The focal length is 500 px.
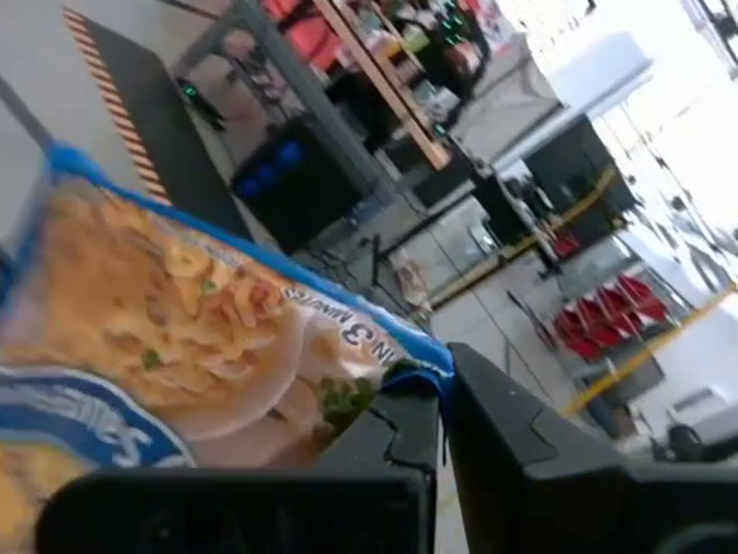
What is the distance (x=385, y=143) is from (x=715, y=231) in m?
3.037

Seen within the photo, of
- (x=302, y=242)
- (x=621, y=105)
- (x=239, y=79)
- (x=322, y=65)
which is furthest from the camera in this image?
(x=621, y=105)

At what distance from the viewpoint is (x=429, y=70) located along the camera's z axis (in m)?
2.701

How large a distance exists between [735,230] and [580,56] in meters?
1.899

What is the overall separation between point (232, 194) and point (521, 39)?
102.23 inches

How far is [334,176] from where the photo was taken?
7.165 ft

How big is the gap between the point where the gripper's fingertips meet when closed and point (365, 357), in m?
0.022

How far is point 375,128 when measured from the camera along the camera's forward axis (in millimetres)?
2752

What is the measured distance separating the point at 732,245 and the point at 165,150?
4.265m

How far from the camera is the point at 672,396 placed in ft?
16.093

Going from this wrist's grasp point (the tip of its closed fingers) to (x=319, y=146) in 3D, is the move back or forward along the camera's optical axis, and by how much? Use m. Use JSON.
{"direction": "forward", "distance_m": 2.058}

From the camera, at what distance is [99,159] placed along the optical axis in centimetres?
172.3

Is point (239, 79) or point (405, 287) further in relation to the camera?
point (405, 287)

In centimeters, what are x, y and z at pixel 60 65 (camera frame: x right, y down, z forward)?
(-111.7, -76.7, 182.8)

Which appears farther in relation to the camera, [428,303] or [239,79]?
[428,303]

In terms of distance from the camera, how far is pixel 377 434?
0.066 m

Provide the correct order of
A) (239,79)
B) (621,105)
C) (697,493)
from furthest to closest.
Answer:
1. (621,105)
2. (239,79)
3. (697,493)

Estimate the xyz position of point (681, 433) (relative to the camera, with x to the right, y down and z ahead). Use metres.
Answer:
(3.131, 1.561, 4.832)

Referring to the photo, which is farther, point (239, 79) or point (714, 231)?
point (714, 231)

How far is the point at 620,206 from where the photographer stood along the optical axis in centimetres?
240.6

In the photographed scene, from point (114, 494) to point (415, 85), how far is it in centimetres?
279.9

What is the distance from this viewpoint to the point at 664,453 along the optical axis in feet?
15.761

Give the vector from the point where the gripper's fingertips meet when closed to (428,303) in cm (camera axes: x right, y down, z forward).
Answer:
(34.9, 14.5, 292.3)

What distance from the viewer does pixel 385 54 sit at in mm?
2433

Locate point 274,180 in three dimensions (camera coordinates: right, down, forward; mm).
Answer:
(-425, -434, 2261)

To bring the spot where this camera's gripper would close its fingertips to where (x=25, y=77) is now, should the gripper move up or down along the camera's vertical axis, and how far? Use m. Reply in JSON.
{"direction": "up", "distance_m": 0.671}

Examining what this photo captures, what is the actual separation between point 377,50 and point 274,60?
0.507 metres
